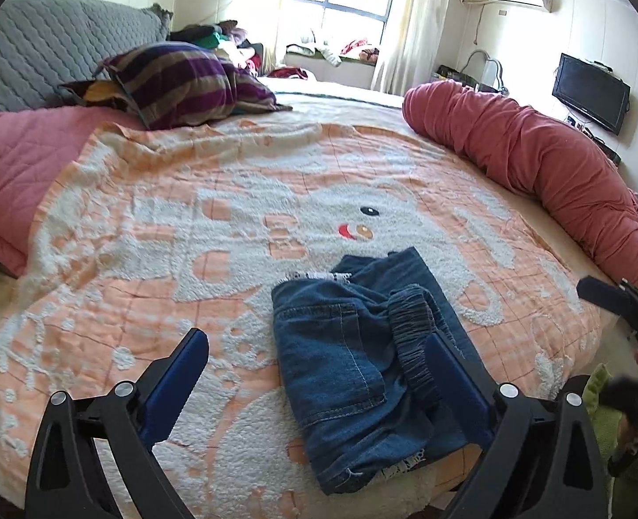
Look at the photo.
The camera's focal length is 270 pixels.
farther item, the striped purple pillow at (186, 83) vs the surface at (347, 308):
striped purple pillow at (186, 83)
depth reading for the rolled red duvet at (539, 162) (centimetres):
57
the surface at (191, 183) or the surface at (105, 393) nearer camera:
surface at (105, 393)
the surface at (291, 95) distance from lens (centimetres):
108
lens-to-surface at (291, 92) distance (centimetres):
111
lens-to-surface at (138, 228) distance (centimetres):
32
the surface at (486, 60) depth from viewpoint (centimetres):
212
